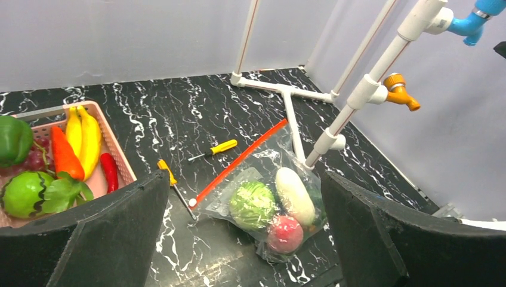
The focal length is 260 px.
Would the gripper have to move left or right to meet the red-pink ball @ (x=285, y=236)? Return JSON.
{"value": "right"}
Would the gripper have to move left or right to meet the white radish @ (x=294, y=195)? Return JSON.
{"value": "right"}
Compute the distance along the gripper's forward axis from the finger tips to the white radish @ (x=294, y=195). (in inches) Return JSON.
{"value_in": 7.0}
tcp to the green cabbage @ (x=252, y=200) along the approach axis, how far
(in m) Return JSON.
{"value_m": 0.166}
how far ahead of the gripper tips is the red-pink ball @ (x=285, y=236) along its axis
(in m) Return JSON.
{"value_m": 0.097}
